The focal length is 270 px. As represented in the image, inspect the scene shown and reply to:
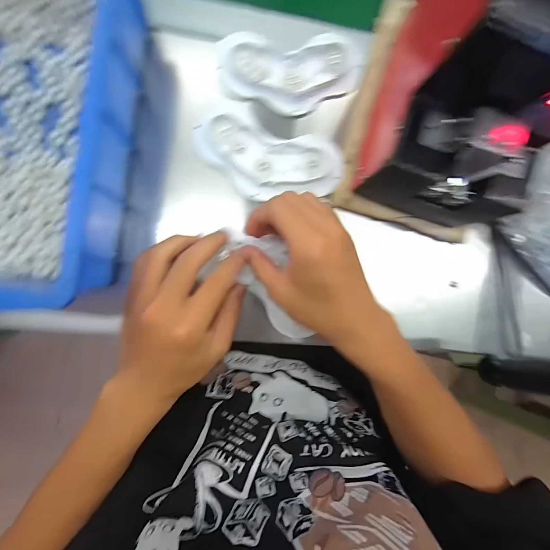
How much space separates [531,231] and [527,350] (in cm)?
28.9

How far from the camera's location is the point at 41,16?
0.788ft

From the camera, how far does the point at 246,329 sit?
1.037 feet

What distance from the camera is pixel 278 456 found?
0.263 m

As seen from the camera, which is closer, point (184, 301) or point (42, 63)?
point (184, 301)

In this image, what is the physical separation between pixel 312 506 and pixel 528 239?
1.135 ft

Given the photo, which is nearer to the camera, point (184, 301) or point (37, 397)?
point (184, 301)

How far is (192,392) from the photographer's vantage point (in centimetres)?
31.1

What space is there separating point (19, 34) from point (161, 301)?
268mm

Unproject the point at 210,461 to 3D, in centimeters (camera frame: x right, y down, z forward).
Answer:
(-5.9, 16.9, 24.9)

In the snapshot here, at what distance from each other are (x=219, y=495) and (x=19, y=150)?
35.0 cm

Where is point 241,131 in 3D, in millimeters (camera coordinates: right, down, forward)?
(-32, -140, 268)

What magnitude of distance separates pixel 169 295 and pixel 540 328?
56.8 centimetres

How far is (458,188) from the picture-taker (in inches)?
8.89

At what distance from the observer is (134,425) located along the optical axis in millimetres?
238

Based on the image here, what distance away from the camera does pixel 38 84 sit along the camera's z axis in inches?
9.64

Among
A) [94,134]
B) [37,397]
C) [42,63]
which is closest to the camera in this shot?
[94,134]

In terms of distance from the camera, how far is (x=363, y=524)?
8.22 inches

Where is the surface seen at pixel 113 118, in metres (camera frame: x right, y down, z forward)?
(-0.131, -0.126, 0.222)

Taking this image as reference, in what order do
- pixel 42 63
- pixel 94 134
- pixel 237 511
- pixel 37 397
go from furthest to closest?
pixel 37 397 → pixel 42 63 → pixel 237 511 → pixel 94 134

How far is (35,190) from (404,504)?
1.367 feet

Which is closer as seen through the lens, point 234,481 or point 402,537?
point 402,537

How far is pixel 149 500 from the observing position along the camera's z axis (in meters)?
0.248
